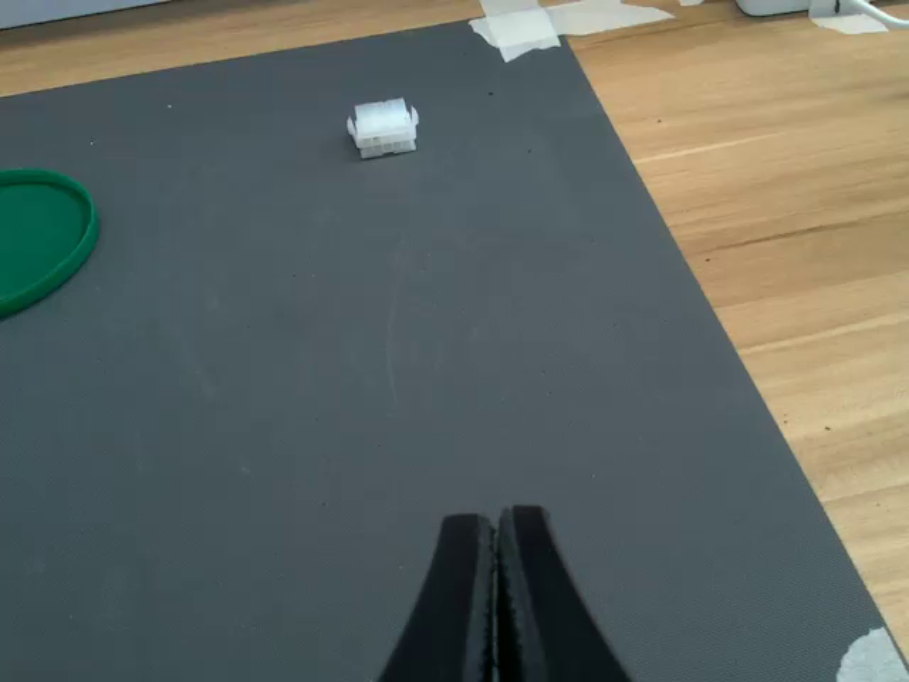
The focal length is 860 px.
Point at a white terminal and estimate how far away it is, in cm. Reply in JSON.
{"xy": [384, 127], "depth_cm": 37.6}
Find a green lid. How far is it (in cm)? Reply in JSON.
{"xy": [49, 216], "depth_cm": 36.5}
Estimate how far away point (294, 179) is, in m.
0.374
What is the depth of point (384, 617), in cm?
24.1
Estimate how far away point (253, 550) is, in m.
0.258
